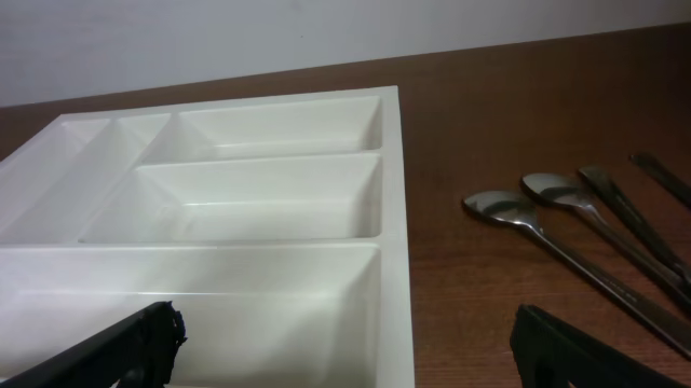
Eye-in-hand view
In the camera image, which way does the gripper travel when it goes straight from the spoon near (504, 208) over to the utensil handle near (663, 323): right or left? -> right
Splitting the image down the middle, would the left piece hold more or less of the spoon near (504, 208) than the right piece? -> less
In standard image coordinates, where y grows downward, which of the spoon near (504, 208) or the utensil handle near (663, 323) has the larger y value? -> the utensil handle
